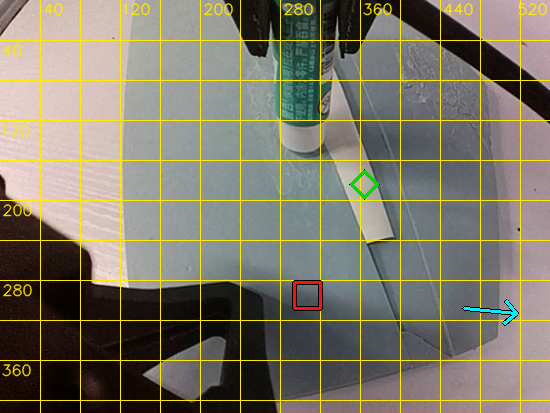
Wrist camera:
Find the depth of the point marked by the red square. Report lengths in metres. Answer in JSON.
{"answer_m": 0.116}
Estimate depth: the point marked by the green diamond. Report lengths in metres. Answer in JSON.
{"answer_m": 0.129}
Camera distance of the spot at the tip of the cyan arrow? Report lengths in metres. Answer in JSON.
{"answer_m": 0.108}
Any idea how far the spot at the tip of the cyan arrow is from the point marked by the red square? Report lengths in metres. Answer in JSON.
{"answer_m": 0.082}
